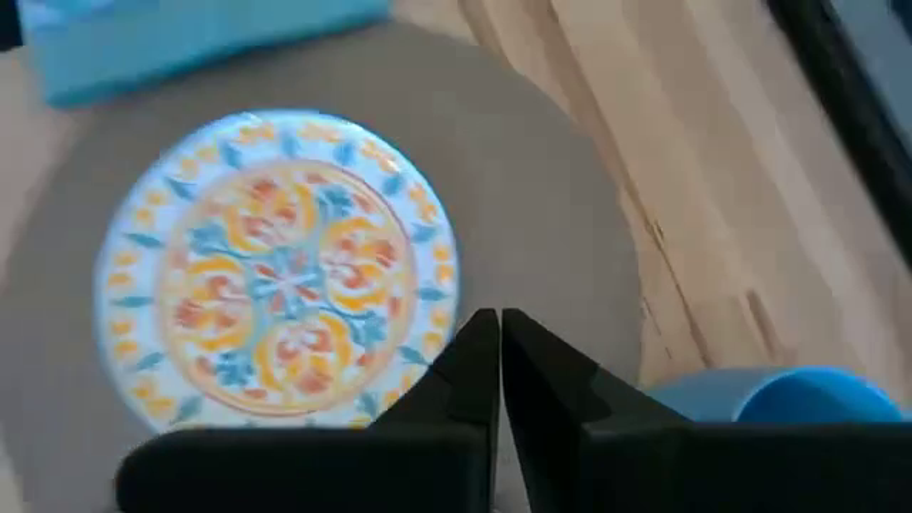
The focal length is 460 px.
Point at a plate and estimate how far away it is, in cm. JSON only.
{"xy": [277, 265], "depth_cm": 27.0}
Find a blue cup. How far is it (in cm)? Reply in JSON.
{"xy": [800, 394], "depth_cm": 19.2}
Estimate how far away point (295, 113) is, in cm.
27.5
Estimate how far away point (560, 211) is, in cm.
28.9
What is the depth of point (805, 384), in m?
0.19
